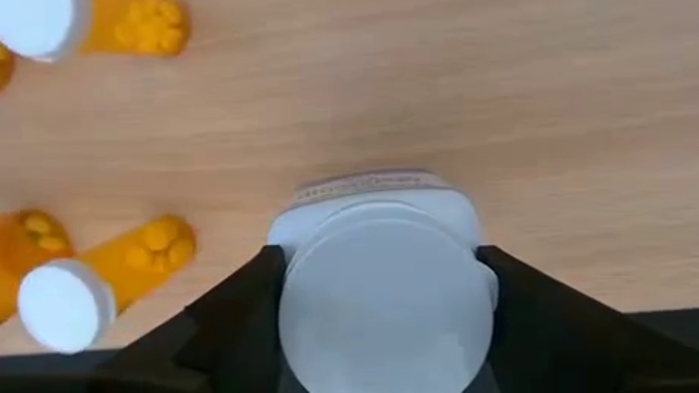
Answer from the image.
- Estimate how far from the lens point (x=601, y=150) is.
- 6.2 inches
- For this image, determine the depth of point (x=185, y=353).
- 2.5 inches
- What's the depth to point (x=607, y=36)?
- 5.9 inches
